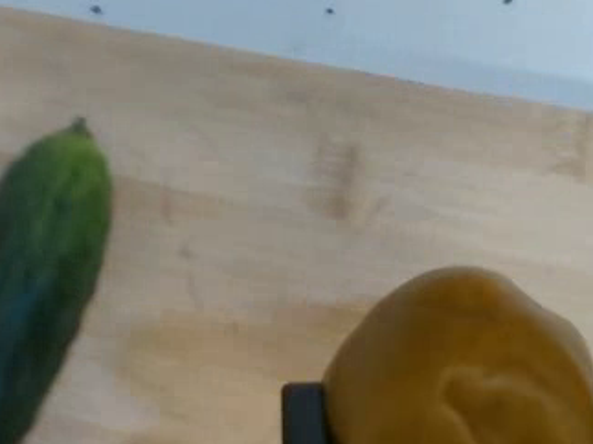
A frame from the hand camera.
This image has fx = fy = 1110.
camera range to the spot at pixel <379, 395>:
0.161 m
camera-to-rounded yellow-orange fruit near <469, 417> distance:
0.155 m
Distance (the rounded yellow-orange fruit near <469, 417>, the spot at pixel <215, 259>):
0.178 m
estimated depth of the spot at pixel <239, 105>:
0.332 m
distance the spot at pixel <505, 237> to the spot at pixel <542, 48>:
0.066 m
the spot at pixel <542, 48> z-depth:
0.346 m
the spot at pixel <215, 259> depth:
0.325 m
